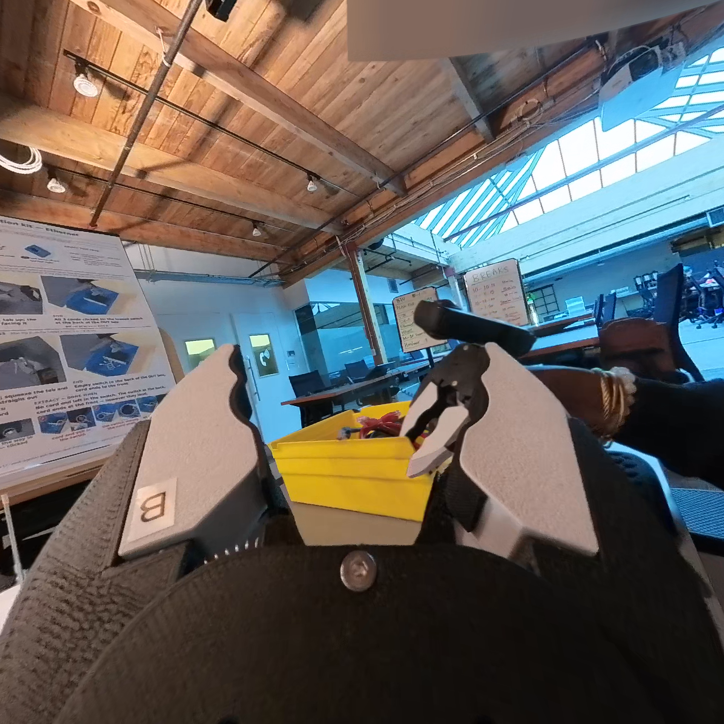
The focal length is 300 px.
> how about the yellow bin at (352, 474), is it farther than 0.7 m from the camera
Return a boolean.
false
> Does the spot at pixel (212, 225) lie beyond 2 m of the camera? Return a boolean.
true
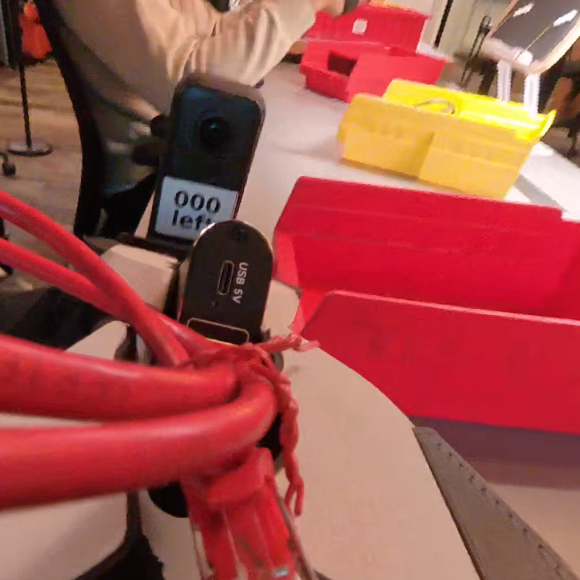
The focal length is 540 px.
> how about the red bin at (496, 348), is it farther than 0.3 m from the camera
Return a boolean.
true
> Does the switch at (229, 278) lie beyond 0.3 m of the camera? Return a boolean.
false
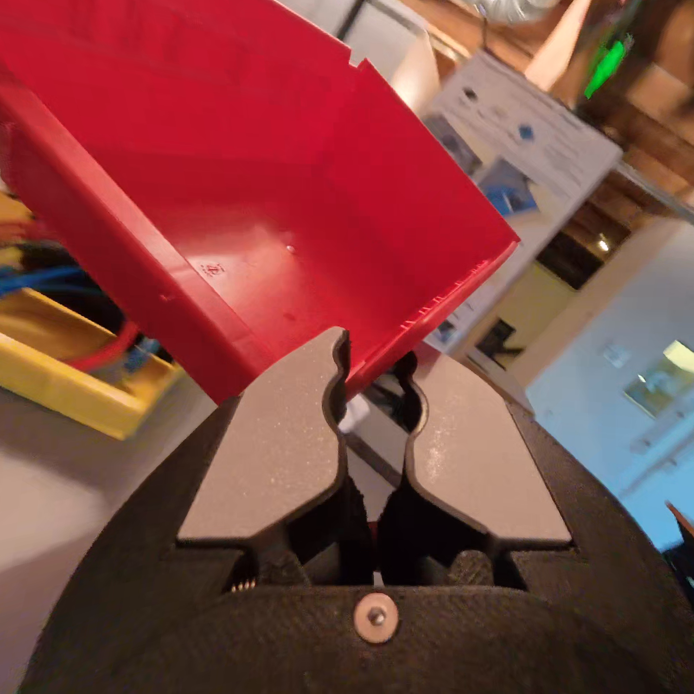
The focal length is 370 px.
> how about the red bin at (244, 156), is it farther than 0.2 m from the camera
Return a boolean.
true
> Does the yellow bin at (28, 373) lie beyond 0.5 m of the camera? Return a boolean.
false
